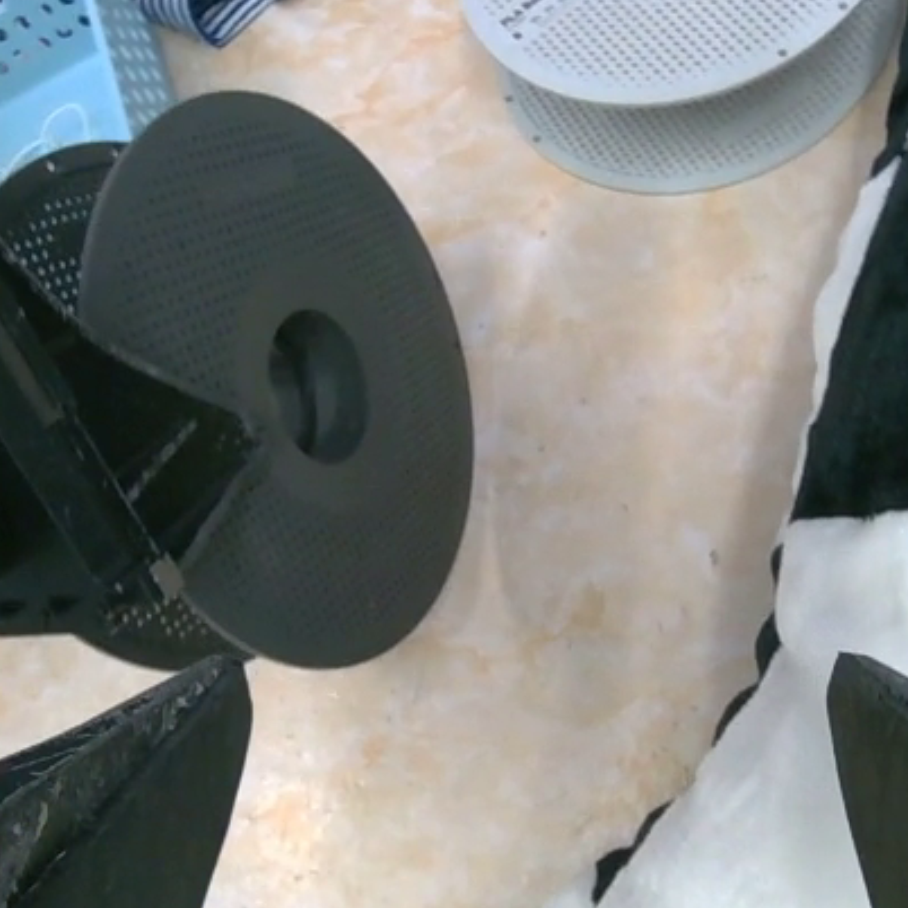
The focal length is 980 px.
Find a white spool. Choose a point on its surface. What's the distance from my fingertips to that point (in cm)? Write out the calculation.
Where the fingertips would meet: pixel (537, 675), depth ≈ 14.9 cm
White spool: pixel (671, 86), depth ≈ 39.6 cm
Forward = object depth - fingertip depth = 39.6 - 14.9 = 24.7 cm
Right of the fingertips ≈ 4.8 cm
Down from the fingertips ≈ -20.5 cm
Distance = √(forward² + right² + down²) = √(24.7² + 4.8² + (-20.5)²) = 32.5 cm
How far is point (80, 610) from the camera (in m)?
0.233
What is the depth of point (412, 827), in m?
0.416
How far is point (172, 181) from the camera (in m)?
0.289
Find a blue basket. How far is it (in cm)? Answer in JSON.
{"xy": [46, 80], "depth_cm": 56.1}
